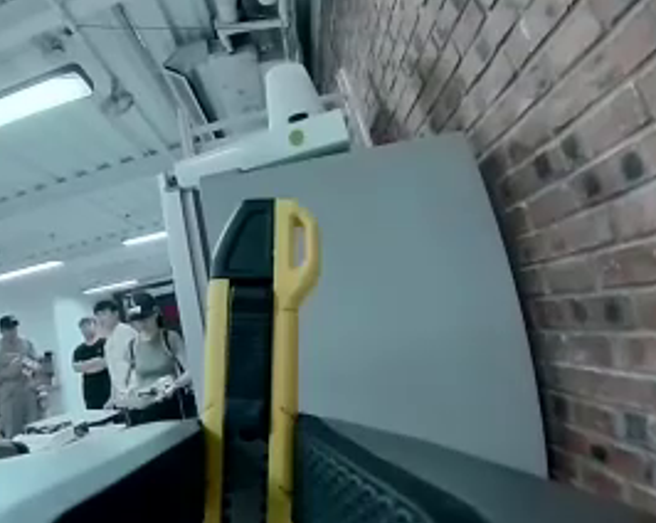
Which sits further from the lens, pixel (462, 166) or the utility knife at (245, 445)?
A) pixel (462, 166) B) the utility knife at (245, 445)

A

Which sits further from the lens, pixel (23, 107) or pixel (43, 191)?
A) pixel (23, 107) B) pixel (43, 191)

B

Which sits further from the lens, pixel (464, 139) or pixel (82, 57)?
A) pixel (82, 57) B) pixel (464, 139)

A

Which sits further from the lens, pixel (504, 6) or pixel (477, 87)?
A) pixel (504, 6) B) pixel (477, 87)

B

